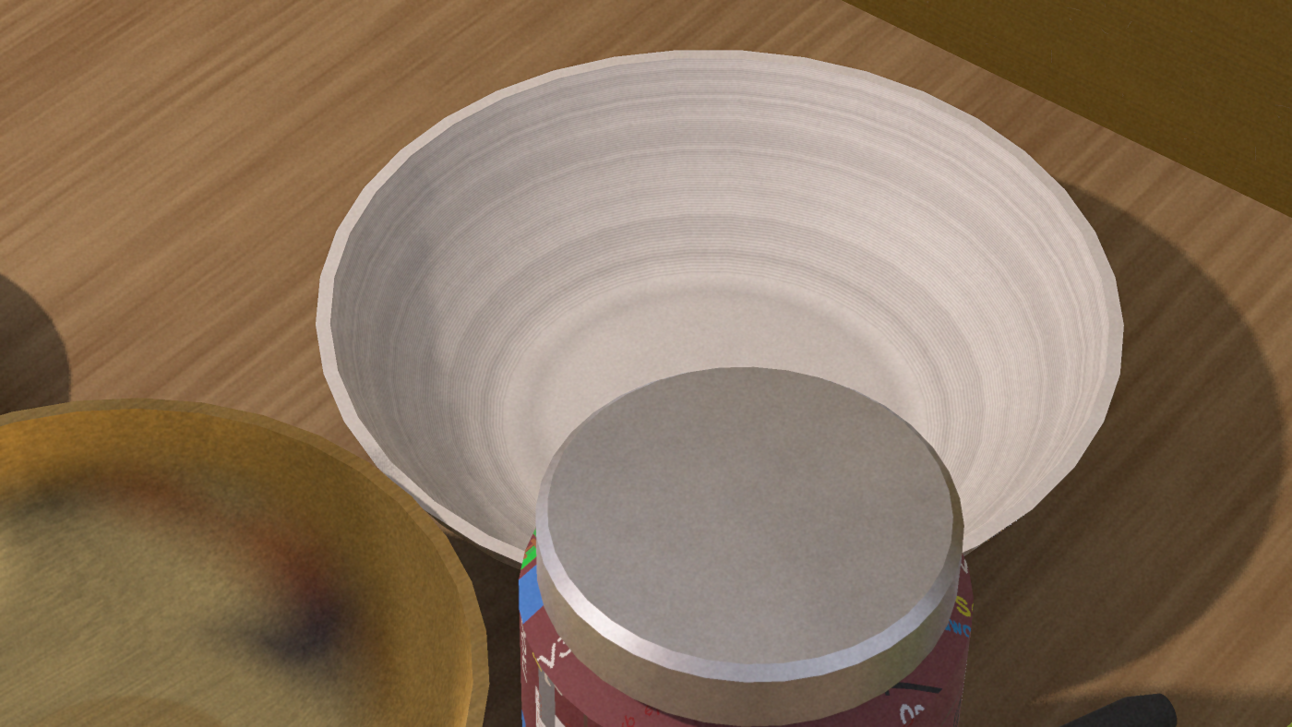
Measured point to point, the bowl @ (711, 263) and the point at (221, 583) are 14.6 cm apart.
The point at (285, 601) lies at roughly 60.9 cm from the camera.
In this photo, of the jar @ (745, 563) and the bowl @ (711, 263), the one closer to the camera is the jar.
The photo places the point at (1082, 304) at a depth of 64.8 cm.
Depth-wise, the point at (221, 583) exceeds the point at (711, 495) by 10.8 cm.
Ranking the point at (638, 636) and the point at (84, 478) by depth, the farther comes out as the point at (84, 478).
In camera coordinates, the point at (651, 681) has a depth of 48.5 cm.
